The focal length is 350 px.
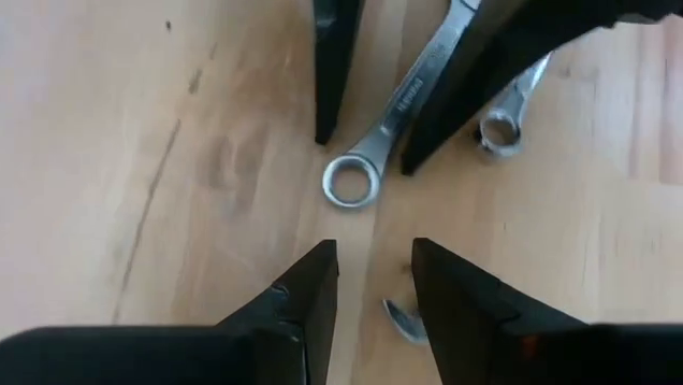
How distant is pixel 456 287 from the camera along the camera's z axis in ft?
0.241

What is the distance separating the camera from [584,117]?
142 mm

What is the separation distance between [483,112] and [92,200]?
145 mm

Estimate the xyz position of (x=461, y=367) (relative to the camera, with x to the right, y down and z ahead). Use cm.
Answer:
(2.5, 3.7, 7.3)

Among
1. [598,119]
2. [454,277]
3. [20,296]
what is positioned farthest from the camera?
[598,119]

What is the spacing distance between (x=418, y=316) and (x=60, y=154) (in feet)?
0.439

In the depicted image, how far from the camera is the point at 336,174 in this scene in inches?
4.96

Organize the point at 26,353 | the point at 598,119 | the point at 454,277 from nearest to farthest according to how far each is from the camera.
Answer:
the point at 26,353
the point at 454,277
the point at 598,119

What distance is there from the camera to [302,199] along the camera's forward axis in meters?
0.123

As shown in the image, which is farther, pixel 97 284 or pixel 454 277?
pixel 97 284

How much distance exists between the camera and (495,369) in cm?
6.0

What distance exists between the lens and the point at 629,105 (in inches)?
5.73

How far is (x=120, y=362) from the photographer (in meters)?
0.036

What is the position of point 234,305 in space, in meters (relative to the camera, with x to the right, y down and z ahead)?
(-0.035, 0.037, 0.113)

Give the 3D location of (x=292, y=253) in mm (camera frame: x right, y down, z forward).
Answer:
(-17, 21, 118)

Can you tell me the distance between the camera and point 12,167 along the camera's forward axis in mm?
115

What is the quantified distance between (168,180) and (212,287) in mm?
40

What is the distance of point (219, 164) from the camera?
12.3 cm

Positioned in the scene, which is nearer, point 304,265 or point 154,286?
point 304,265

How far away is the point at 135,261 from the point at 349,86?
97 mm

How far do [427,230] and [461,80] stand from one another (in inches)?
2.05

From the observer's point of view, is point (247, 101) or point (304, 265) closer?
point (304, 265)
